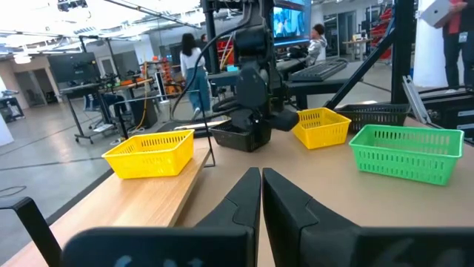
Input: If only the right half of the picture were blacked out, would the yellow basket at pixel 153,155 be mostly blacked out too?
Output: no
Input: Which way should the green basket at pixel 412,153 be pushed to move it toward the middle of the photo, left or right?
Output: left
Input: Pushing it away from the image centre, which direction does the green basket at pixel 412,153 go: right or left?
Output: right
